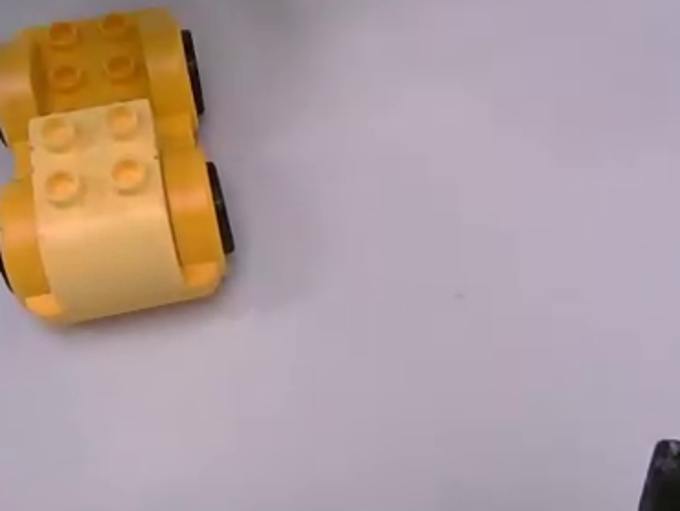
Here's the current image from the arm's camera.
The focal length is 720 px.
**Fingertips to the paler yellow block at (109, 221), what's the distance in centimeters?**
Right now, the paler yellow block at (109, 221) is 9.8 cm from the gripper tips.

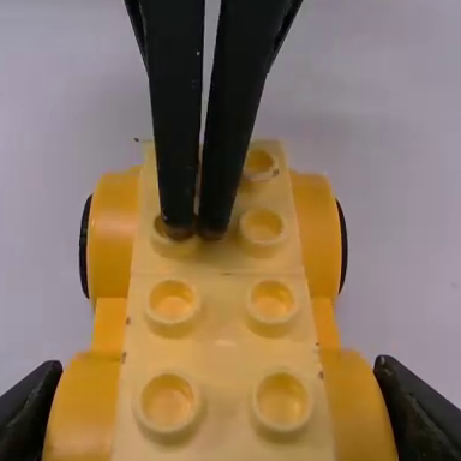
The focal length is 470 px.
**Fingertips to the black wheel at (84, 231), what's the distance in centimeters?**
Right now, the black wheel at (84, 231) is 4.5 cm from the gripper tips.

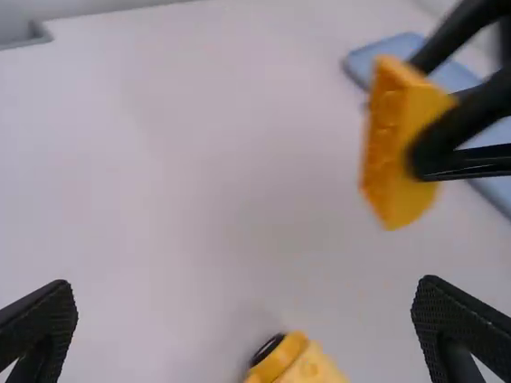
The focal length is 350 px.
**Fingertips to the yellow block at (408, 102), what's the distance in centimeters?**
Right now, the yellow block at (408, 102) is 7.9 cm from the gripper tips.

